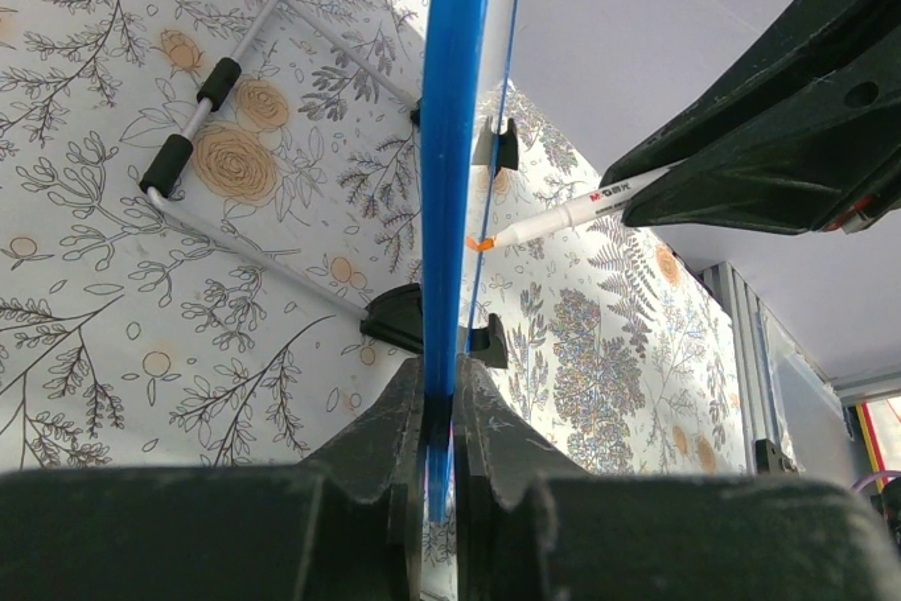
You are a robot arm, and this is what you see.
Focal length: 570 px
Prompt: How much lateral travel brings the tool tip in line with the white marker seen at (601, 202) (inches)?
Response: right by 2.2

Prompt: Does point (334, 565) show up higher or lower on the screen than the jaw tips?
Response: lower

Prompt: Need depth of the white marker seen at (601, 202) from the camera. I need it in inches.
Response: 8.2

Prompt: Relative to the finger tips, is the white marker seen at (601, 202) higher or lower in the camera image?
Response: higher

